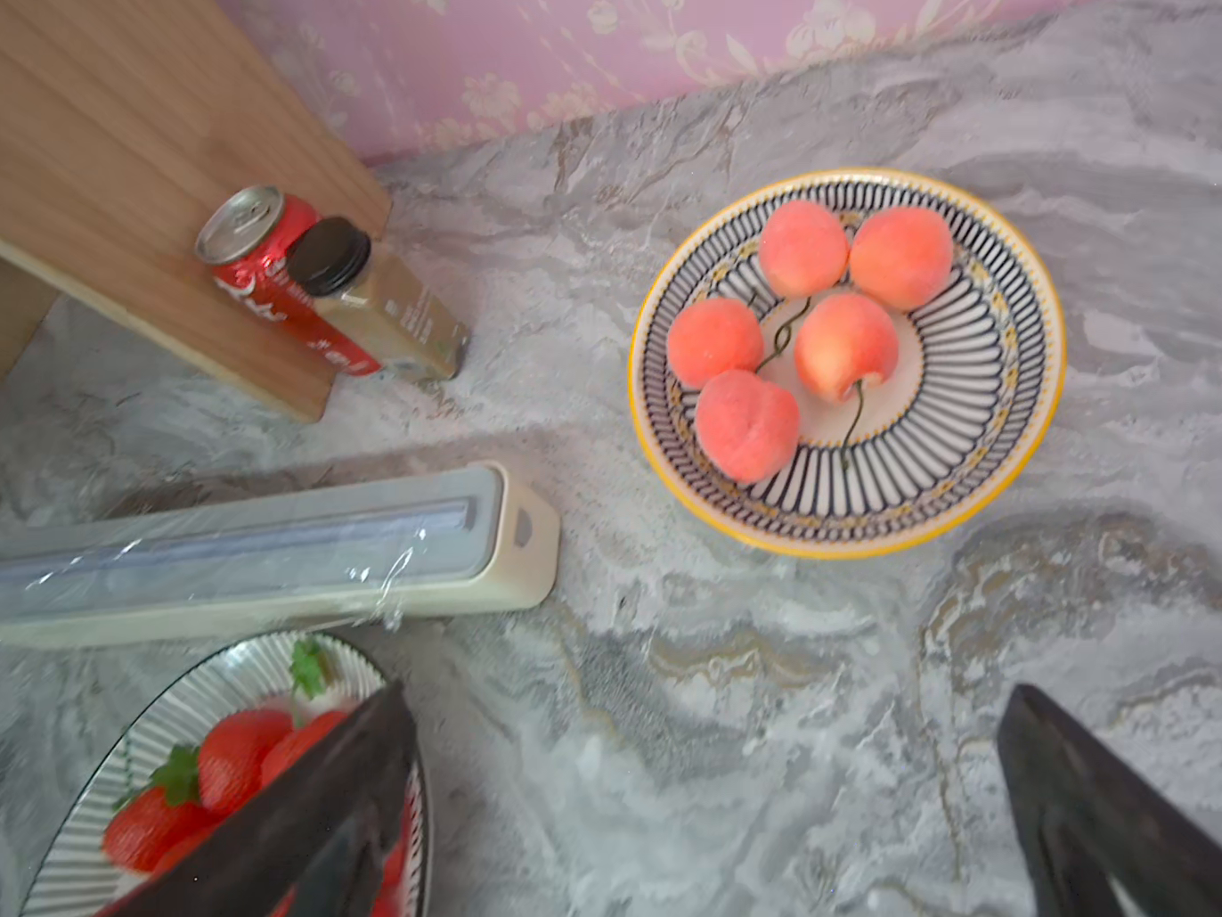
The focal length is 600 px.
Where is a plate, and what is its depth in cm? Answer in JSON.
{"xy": [955, 421], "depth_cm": 29.1}
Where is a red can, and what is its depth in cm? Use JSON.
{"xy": [248, 236], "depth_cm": 33.0}
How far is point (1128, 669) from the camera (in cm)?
23.1
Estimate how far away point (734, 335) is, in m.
0.300
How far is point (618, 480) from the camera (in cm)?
33.3
